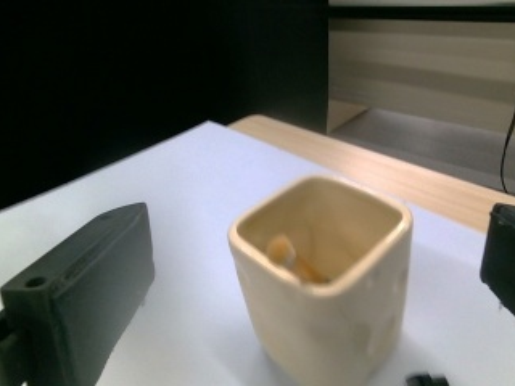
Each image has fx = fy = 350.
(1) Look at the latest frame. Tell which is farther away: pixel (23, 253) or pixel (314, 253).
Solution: Pixel (23, 253)
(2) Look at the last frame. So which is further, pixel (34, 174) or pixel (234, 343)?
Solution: Pixel (34, 174)
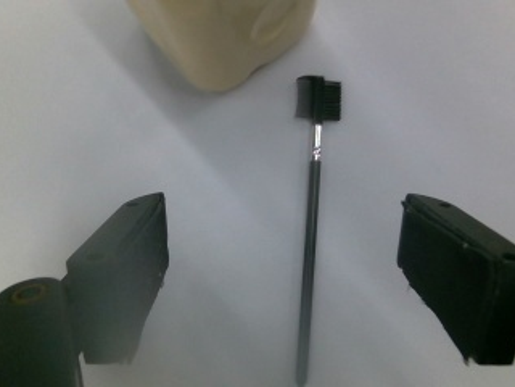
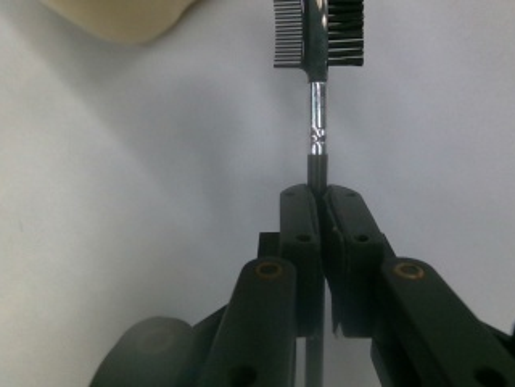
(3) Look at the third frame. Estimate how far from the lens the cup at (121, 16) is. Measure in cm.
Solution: Roughly 11.2 centimeters
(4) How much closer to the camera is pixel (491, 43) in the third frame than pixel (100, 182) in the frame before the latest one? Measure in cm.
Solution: 7.1 centimeters
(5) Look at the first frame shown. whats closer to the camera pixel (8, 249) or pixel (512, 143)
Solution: Pixel (8, 249)
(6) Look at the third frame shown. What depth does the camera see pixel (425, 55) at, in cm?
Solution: Roughly 12.5 centimeters
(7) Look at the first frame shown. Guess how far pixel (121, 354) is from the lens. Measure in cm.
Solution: Roughly 27.4 centimeters
